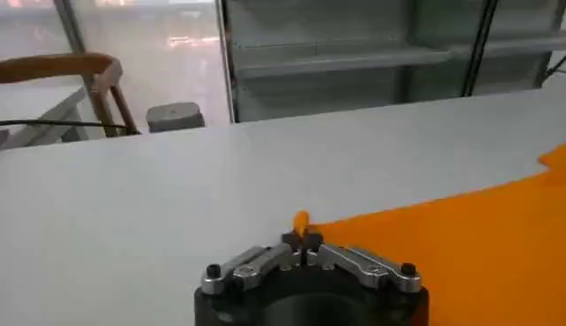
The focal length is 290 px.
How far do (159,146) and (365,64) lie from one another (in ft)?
3.25

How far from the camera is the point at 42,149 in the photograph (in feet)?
1.27

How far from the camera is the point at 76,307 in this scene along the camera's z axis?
182 millimetres

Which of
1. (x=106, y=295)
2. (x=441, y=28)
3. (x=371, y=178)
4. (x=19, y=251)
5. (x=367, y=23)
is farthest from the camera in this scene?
(x=367, y=23)

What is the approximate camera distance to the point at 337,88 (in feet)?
5.05

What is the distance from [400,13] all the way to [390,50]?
1.008 ft

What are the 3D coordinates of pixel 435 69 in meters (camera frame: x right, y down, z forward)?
(0.705, -0.429, 1.350)

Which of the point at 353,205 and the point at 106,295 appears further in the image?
the point at 353,205

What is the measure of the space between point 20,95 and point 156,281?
0.66m

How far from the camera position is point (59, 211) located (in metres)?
0.27

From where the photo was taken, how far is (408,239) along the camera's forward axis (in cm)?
22.2

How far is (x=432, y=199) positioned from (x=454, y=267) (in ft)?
0.27

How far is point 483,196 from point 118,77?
1.30m

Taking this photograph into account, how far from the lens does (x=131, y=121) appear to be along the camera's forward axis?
4.334ft

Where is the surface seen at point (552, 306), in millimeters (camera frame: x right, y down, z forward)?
(158, 84, 171)

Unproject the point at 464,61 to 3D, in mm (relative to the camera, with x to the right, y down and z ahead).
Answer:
(738, -411, 1190)

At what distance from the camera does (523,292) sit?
17.9 cm

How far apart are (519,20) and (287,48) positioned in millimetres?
1254

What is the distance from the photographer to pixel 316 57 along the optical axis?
1.18 metres

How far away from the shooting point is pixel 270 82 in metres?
1.46

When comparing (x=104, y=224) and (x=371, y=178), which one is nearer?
(x=104, y=224)

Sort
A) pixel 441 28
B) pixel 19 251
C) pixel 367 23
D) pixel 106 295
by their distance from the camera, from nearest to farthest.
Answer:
pixel 106 295, pixel 19 251, pixel 441 28, pixel 367 23

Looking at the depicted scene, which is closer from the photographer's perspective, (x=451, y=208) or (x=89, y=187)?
(x=451, y=208)
